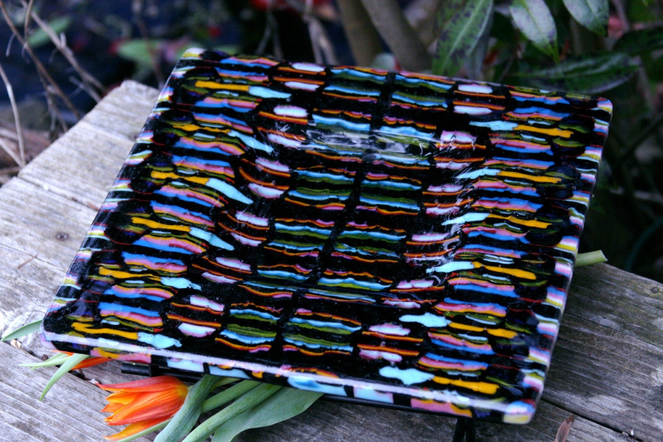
How far is the green leaf @ <583, 73> from me, looking through this camera?
Options: 69.3 cm | 150.3 cm
Answer: 69.3 cm
does the fused glass platter @ <340, 232> exceed 100 cm in distance from the camera
Options: Yes | No
Answer: No
Depth comparison between pixel <172, 163> and pixel <307, 332>: which is farther?
Options: pixel <307, 332> | pixel <172, 163>
Answer: pixel <172, 163>
please estimate depth for pixel <268, 239>
Options: 106.2 cm | 56.7 cm | 30.3 cm | 16.2 cm
Answer: 56.7 cm
